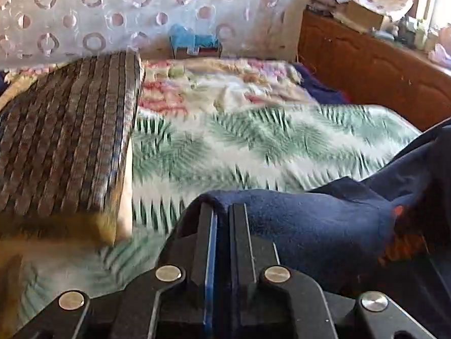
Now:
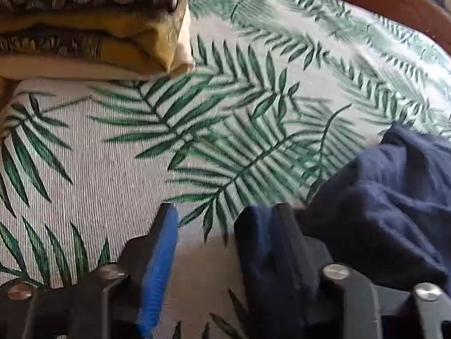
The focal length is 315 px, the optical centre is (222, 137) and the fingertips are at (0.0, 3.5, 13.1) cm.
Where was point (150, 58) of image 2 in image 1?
[99, 240]
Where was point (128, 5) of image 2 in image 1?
[72, 215]
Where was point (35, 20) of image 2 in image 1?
[21, 221]
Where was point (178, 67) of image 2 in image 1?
[122, 237]
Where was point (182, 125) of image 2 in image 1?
[128, 280]
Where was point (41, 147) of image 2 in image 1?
[44, 297]
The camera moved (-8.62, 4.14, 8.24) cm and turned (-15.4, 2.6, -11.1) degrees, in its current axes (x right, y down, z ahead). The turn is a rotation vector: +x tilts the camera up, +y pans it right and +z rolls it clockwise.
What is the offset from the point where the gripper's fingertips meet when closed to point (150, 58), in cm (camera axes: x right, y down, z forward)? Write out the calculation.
Same point in image 1: (99, 240)
Lens distortion: too large to triangulate
Depth by eye ≈ 17.7 cm
Right of the camera ≈ -4.3 cm
Down from the camera ≈ -4.7 cm
From the fingertips = (right, down, depth) - fingertips = (-4.3, -4.7, 17.7) - (0.0, 3.5, 13.1) = (-4.3, -8.2, 4.6) cm
Between the fingers? no
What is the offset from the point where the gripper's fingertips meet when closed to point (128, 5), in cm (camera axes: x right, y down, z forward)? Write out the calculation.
Same point in image 1: (72, 215)
Lens distortion: too large to triangulate
Depth by eye ≈ 14.8 cm
Right of the camera ≈ -4.9 cm
Down from the camera ≈ -6.9 cm
From the fingertips = (right, down, depth) - fingertips = (-4.9, -6.9, 14.8) - (0.0, 3.5, 13.1) = (-4.9, -10.4, 1.7) cm
Between the fingers? no
